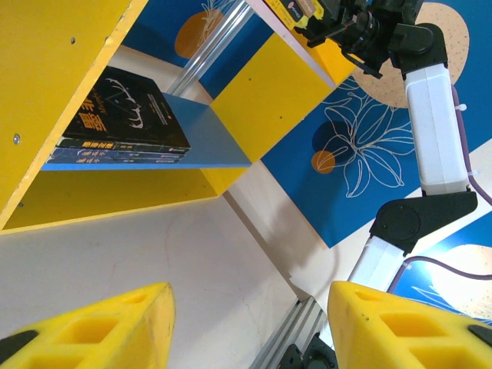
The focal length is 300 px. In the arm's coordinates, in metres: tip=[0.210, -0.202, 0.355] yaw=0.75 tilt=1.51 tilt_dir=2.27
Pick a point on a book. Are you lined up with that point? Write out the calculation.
Book: at (125, 114)
Spot straight below the gripper: below the image
Offset right in the image ~ -0.095 m
Offset up in the image ~ 0.334 m
Image right, in the arm's axes = (cos(yaw), sin(yaw)) = (cos(0.75), sin(0.75)) = (0.732, 0.682)
Image up, in the arm's axes = (-sin(yaw), cos(yaw)) = (-0.682, 0.732)
Move = offset right * image right + offset up * image up = -0.095 * (0.732, 0.682) + 0.334 * (-0.682, 0.732) = (-0.297, 0.180) m
Target = tip + move = (0.210, -0.202) + (-0.297, 0.180) = (-0.087, -0.022) m
Distance to move = sqrt((-0.297)**2 + 0.180**2) = 0.347 m
Lined up (within 0.02 m)? 0.347 >= 0.02, so no
